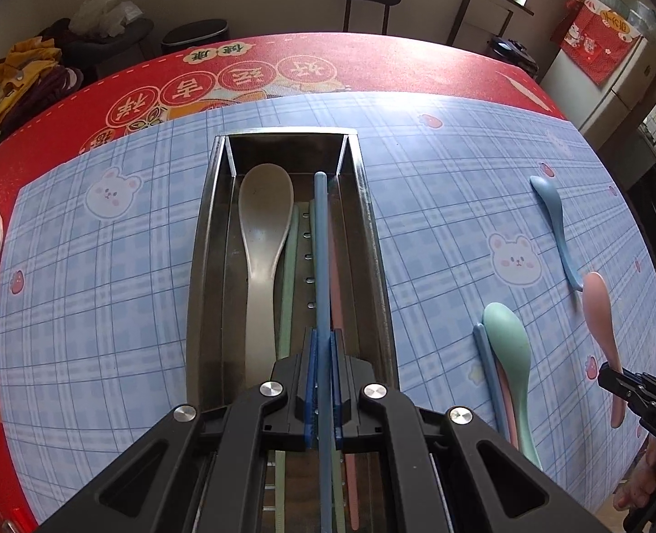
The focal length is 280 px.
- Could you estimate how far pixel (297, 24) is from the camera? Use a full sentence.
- The camera sees pixel (297, 24) at a depth of 78.7 cm.
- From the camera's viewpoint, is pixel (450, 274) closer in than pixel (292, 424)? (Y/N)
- N
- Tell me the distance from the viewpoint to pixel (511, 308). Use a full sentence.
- As far as I can tell, pixel (511, 308) is 18.5 cm from the camera.
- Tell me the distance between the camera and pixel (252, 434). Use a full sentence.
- Pixel (252, 434) appears at a camera distance of 5.5 cm.
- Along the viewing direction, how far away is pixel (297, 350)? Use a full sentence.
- As far as I can tell, pixel (297, 350) is 15.6 cm from the camera.
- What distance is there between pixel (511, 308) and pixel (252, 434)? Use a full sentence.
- Between pixel (511, 308) and pixel (252, 434), the distance is 20.8 cm.
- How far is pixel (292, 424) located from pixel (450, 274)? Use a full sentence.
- The distance from pixel (292, 424) to pixel (450, 274) is 16.3 cm.
